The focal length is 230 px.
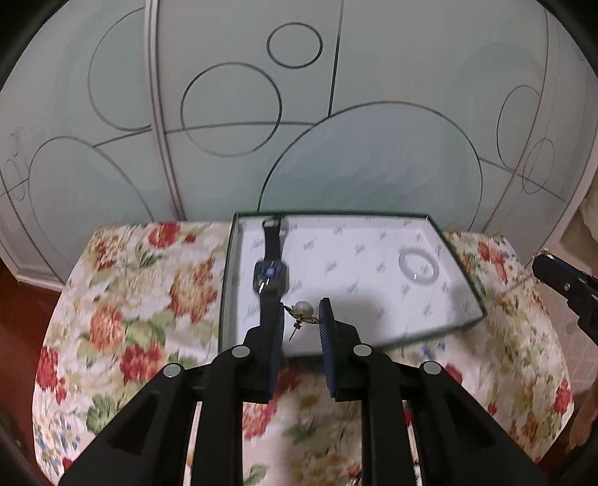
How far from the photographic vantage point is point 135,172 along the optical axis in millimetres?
310

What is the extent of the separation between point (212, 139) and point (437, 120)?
0.36 meters

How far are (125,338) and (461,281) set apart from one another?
0.47 m

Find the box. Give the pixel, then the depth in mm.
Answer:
(374, 254), 331 mm

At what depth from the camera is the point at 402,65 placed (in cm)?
22.2

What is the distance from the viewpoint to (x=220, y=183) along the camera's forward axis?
1.160ft

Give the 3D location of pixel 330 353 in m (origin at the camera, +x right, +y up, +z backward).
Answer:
(0.011, -0.038, -0.079)

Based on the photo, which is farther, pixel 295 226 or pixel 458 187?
pixel 458 187

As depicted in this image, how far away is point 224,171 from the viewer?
1.111ft

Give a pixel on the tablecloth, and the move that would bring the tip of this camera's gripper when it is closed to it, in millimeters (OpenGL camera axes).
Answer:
[142, 299], offset (-209, -30, -113)

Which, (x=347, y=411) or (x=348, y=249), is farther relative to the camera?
(x=348, y=249)

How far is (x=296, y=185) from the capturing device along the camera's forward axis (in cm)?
36.8

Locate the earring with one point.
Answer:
(302,312)

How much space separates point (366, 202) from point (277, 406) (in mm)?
350

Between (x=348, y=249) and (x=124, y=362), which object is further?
(x=348, y=249)

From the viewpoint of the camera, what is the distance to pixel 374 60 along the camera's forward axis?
0.720ft

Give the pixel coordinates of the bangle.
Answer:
(419, 264)

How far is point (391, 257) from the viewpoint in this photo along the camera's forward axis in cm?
32.9

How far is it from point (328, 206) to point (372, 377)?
1.181ft

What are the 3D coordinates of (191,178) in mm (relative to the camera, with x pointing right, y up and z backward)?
(-184, 120, -339)

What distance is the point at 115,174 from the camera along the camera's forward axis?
0.992ft
